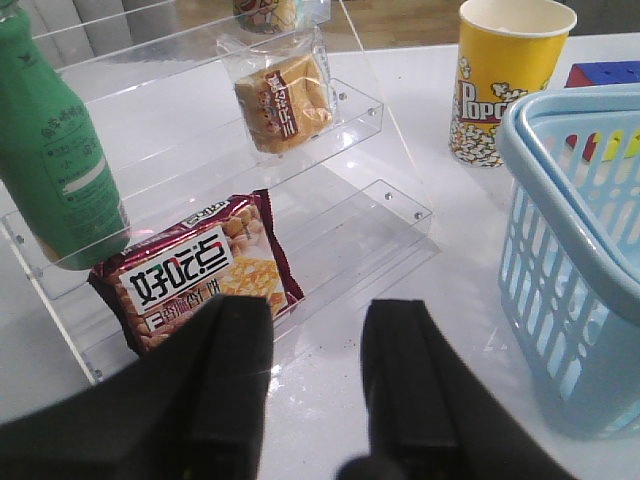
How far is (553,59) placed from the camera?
1.711 feet

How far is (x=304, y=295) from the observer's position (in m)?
0.464

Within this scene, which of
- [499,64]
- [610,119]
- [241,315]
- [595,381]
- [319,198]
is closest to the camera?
[241,315]

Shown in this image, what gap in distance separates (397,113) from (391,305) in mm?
645

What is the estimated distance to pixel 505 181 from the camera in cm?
59.9

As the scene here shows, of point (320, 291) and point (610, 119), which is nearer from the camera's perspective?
point (610, 119)

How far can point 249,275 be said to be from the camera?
0.401 metres

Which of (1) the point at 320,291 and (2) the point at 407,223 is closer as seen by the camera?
(1) the point at 320,291

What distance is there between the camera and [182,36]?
401mm

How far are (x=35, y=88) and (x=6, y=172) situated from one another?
2.36 inches

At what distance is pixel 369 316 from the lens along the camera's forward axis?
107 mm

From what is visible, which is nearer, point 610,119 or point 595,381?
point 595,381

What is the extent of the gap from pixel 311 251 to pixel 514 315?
0.207 m

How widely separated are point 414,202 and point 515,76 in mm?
171

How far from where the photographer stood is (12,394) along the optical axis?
0.410 meters

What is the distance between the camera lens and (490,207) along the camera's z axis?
1.861 feet

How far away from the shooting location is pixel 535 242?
372 mm

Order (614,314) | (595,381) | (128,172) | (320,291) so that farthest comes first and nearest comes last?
(128,172), (320,291), (595,381), (614,314)

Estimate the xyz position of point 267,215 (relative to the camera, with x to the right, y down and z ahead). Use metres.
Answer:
(-0.044, -0.002, 0.401)

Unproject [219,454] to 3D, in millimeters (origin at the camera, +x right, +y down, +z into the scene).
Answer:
(-14, 34, 70)

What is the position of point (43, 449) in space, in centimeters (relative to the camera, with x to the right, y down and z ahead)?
(-3.4, 2.9, 6.1)

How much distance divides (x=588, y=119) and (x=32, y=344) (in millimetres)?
511

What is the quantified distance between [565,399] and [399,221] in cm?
24.7
